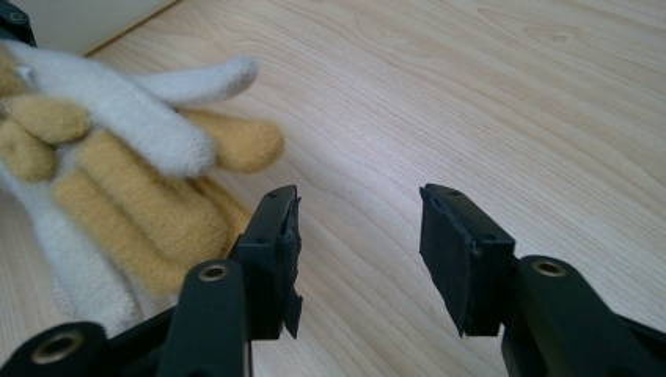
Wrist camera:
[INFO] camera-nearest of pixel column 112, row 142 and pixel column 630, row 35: pixel column 112, row 142
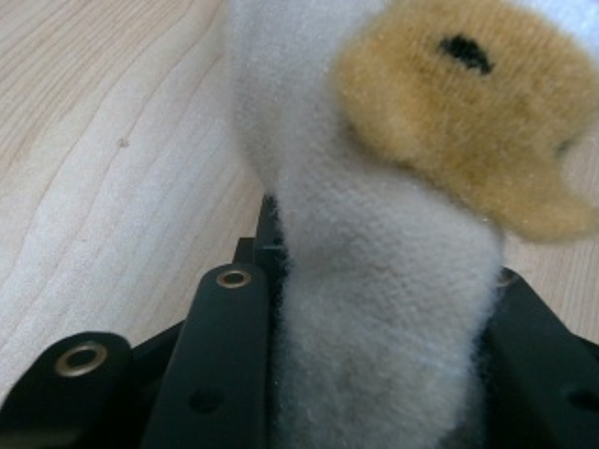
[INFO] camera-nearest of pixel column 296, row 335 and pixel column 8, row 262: pixel column 296, row 335
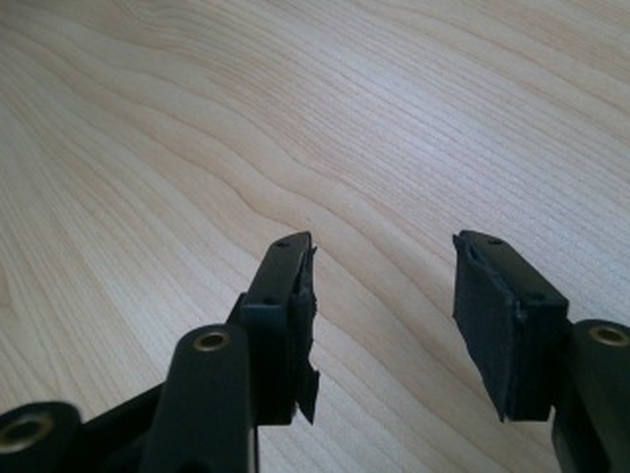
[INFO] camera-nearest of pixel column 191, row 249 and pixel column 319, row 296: pixel column 319, row 296
